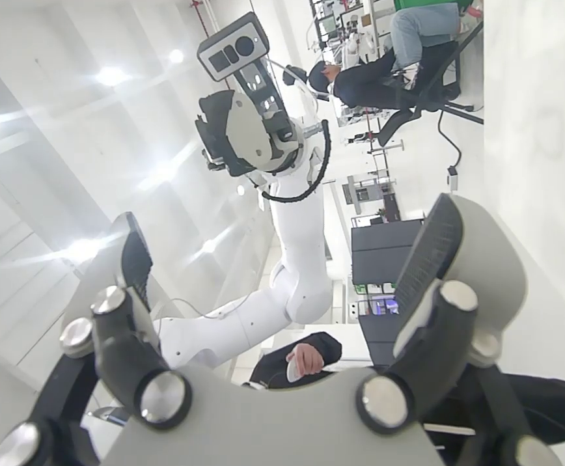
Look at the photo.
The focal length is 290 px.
Tell me: the spot at (12, 316) or the spot at (222, 184), which is nearer the camera?
spot at (12, 316)
Tell me: the spot at (418, 81) or the spot at (13, 299), which is nearer the camera?
spot at (418, 81)
Tell me: the spot at (131, 61) or the spot at (44, 269), which is nearer the camera?
spot at (44, 269)
Looking at this photo, what's the depth of the spot at (68, 224), in centimeters?
420
